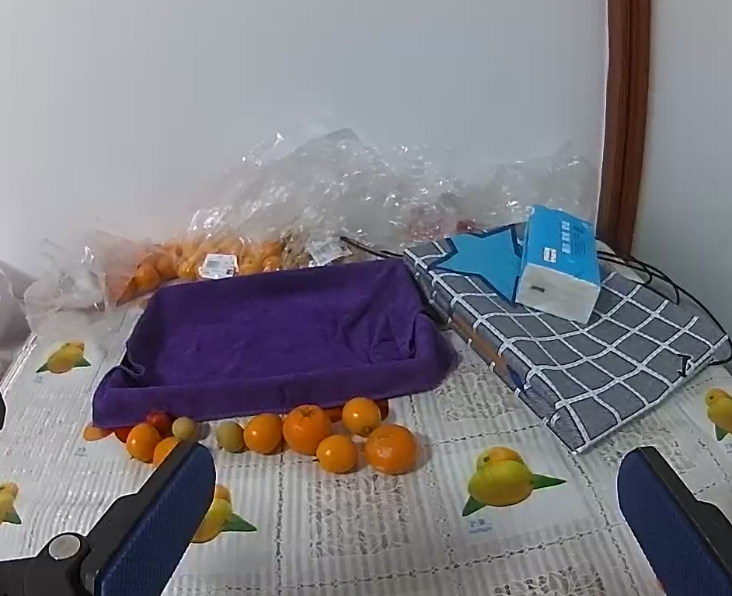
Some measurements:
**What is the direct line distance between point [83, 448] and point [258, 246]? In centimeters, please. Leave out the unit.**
37.2

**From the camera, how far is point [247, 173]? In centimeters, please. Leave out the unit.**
69.8

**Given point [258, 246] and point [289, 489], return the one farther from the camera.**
point [258, 246]

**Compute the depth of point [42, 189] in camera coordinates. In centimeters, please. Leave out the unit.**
67.8

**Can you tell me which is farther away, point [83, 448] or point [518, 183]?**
point [518, 183]

